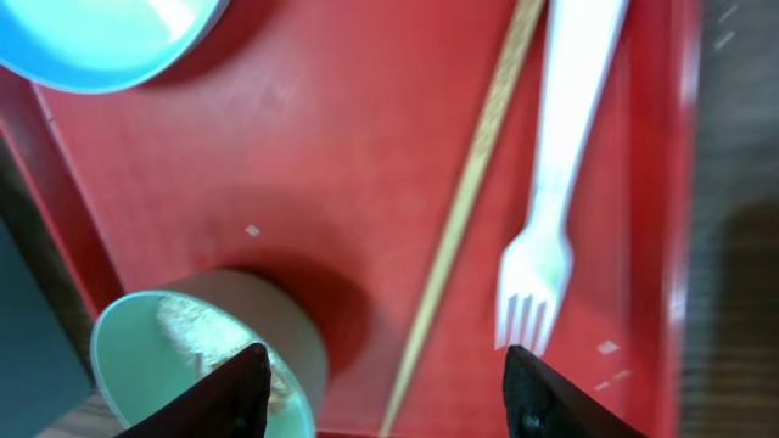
The white fork seen at x=586, y=22 is located 124 millimeters from the end effector's fingertips.
The TCP reaches the pale blue plate seen at x=85, y=46 after a tool-frame translation of 140 millimeters left, 68 millimeters up and 125 millimeters forward.
